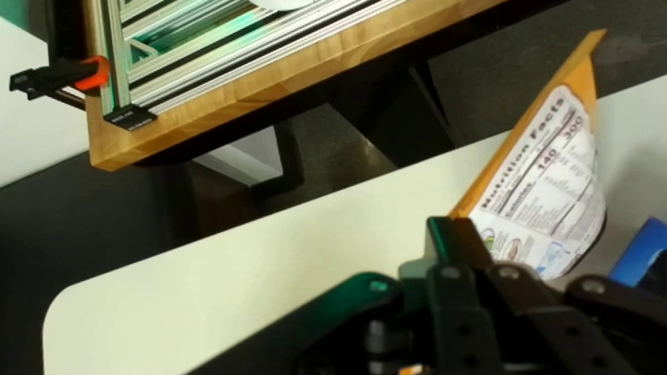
pixel column 654, row 104 z distance from camera ... 13.8 inches.
wooden-edged robot stand pixel ... column 351, row 45
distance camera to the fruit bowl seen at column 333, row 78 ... Fruit bowl not found.
